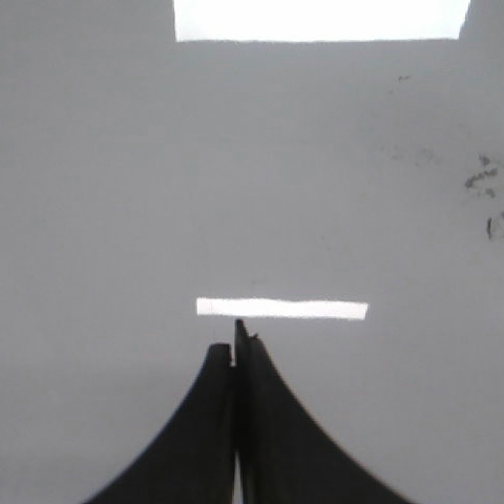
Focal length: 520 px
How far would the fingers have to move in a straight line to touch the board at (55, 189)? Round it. Approximately 28 cm.
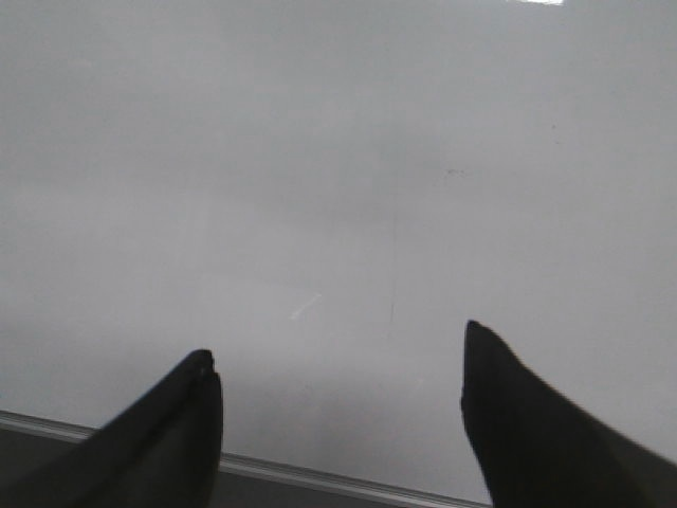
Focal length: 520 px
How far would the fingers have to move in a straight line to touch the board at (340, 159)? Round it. Approximately 19 cm.
